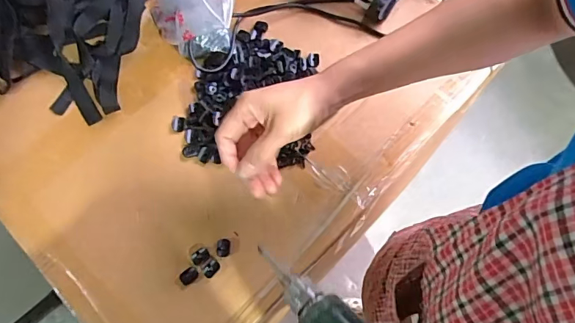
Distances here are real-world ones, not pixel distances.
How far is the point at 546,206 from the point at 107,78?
50.7cm

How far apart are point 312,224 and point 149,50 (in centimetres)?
31.7

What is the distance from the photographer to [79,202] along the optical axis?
0.501 metres

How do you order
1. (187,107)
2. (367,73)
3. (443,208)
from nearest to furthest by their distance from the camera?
(367,73), (187,107), (443,208)

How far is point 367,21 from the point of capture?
1.914ft

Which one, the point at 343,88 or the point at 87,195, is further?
the point at 87,195

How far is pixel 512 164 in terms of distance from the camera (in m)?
1.408

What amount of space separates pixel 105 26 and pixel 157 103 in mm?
134

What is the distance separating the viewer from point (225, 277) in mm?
472

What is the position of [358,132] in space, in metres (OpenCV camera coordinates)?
(0.086, -0.035, 0.532)

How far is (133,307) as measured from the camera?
47.3cm

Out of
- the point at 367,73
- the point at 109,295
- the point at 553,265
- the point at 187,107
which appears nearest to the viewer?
the point at 553,265

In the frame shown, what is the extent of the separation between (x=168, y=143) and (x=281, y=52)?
184 mm

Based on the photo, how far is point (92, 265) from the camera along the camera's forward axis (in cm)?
48.5

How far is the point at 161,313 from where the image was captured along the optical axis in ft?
1.537

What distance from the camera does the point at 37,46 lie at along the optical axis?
56.6 cm

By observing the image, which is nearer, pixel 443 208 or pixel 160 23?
pixel 160 23

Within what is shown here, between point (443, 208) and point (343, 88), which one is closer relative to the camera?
point (343, 88)

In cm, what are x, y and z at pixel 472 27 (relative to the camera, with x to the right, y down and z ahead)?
(16.4, -11.9, 38.8)

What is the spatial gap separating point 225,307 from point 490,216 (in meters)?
0.296

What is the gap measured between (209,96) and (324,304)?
0.320 m

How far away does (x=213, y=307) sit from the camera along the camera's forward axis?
0.464 meters

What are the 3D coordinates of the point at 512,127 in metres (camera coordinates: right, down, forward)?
(0.764, -0.116, 1.486)
